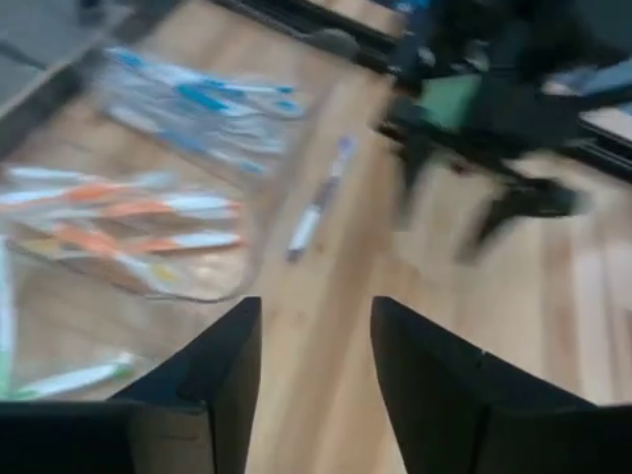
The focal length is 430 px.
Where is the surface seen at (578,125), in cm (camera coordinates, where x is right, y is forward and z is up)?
(18.3, 31.0, 7.8)

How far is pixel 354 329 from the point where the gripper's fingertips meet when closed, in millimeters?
278

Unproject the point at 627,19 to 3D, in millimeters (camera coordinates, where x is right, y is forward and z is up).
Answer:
(199, 288, 140)

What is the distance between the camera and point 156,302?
0.337m

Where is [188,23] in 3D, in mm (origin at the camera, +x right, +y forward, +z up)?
(-168, 551, 283)

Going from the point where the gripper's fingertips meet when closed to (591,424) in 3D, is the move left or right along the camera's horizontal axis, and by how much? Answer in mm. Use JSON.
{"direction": "right", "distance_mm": 25}

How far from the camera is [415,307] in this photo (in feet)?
1.347

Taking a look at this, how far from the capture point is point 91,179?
0.374 m

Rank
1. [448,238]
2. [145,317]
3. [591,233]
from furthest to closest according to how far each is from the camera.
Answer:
[591,233] > [448,238] > [145,317]

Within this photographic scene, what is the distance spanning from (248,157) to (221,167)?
3.3 centimetres

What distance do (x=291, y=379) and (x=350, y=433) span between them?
61 millimetres

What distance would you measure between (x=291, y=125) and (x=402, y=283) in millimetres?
218

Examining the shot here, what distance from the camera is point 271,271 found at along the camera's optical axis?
385mm

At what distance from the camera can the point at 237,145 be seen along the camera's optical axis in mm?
455

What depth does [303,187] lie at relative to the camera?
0.452m

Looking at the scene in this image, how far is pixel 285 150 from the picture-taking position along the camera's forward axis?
471 millimetres

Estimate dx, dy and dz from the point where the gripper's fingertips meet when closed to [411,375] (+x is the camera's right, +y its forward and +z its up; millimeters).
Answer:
(16, -27, -6)

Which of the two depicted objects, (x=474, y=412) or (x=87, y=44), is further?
(x=87, y=44)

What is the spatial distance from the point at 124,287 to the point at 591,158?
24.68 inches

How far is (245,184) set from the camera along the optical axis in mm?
431

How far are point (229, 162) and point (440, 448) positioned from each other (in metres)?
0.401

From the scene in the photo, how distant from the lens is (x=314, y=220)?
1.419ft

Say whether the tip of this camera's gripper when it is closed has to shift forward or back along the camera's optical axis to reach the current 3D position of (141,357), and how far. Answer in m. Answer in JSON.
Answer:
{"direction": "forward", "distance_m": 0.200}

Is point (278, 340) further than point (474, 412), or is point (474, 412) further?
point (278, 340)

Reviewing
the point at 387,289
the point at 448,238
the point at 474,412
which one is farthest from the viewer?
the point at 448,238

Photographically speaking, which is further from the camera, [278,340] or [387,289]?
[387,289]

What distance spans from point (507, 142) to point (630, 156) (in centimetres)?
42.8
